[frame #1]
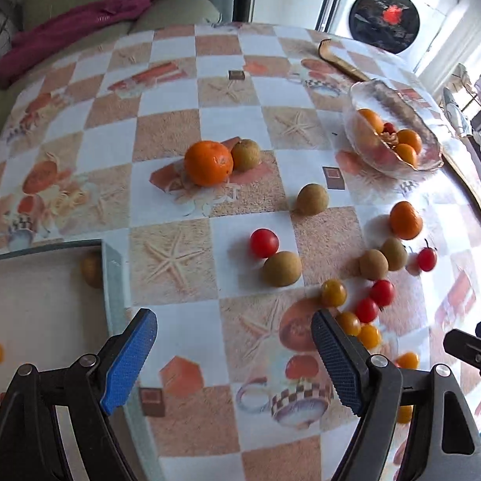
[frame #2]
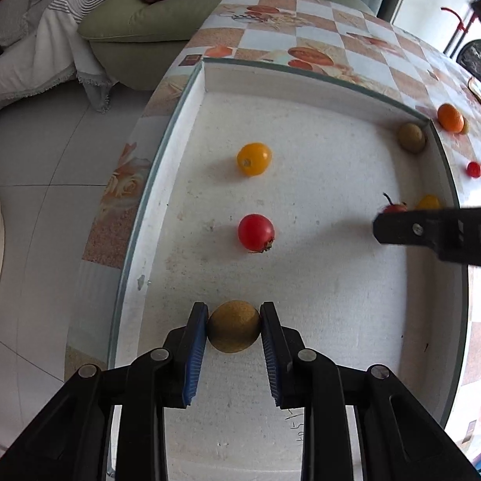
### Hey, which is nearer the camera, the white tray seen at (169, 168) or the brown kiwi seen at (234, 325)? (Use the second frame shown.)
The brown kiwi.

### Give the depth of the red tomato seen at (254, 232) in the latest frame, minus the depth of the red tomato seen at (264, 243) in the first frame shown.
-42 mm.

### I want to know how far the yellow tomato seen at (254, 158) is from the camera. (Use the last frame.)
138 mm.

